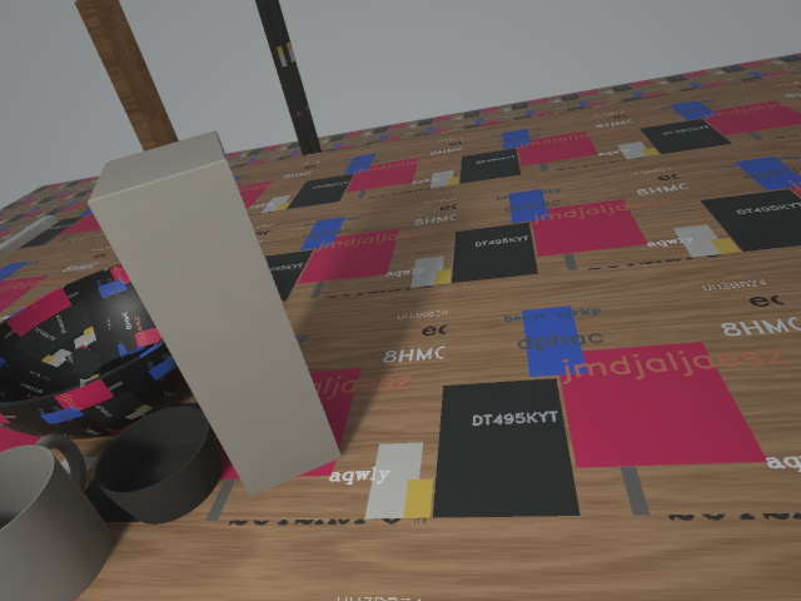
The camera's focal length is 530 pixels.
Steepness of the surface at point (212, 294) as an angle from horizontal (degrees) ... 90°
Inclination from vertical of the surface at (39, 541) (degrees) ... 1°
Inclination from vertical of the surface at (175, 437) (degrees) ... 10°
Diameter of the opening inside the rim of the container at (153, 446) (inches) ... 3 in
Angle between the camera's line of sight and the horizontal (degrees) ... 32°
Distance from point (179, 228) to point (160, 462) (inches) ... 9 in
